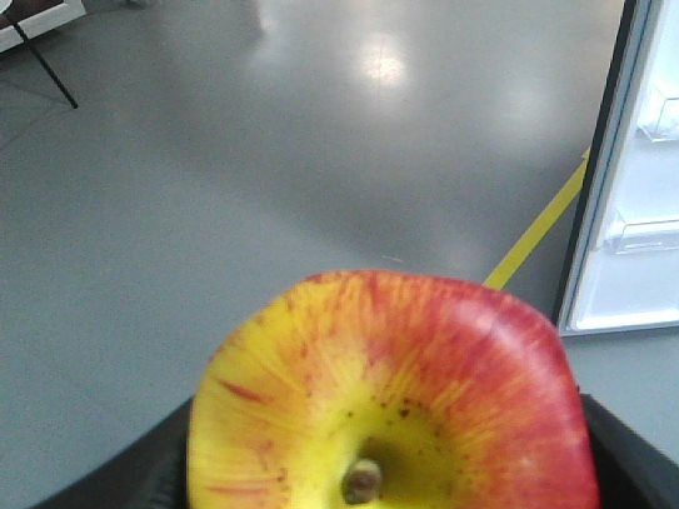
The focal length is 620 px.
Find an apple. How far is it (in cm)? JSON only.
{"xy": [394, 438], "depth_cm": 9.7}
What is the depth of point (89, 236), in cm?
196.2
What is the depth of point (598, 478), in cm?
9.4
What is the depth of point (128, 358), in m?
1.618
